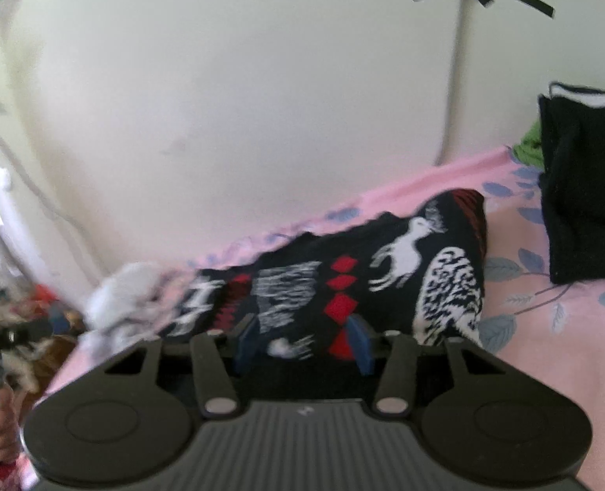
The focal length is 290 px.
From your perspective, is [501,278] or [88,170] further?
[88,170]

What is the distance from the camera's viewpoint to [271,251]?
393 mm

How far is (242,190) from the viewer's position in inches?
18.24

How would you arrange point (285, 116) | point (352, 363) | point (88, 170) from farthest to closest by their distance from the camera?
point (88, 170), point (285, 116), point (352, 363)

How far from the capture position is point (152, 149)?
0.471 metres

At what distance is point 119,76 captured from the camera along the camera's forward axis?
0.397 metres

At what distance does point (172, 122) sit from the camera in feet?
1.399

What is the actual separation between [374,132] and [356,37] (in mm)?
129

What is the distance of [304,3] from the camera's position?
0.270 m

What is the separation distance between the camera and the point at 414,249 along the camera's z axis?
0.208 meters

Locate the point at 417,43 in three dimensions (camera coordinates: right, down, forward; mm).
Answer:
(133, -239, 263)

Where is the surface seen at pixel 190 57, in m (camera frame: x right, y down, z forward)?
(-0.171, -0.285, 0.351)

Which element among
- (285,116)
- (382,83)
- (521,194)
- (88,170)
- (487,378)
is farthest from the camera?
(88,170)

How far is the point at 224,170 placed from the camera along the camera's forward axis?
45.1cm

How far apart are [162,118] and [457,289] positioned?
49.5 cm

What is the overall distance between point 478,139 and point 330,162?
205 millimetres

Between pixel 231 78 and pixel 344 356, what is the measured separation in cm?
38.1

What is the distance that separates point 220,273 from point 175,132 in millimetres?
254

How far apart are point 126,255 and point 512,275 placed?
810 millimetres

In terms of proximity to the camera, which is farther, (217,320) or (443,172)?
(443,172)

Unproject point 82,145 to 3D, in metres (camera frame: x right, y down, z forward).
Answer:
(-0.526, -0.243, 0.522)

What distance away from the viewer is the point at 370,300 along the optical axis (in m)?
0.196

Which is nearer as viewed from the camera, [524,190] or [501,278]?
[501,278]
